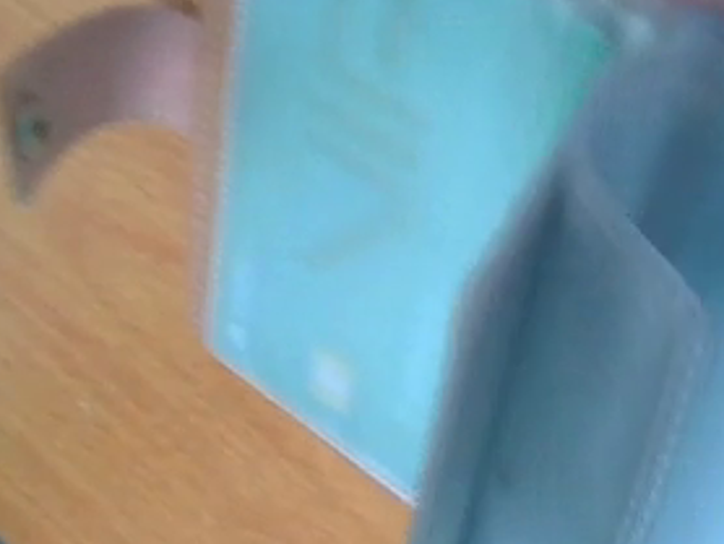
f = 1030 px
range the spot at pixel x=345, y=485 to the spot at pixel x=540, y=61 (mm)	101
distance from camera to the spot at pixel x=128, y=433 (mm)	244
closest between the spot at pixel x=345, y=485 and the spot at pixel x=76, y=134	spot at pixel x=76, y=134
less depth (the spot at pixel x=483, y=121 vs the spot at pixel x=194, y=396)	spot at pixel x=483, y=121
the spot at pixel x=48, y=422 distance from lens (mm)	272
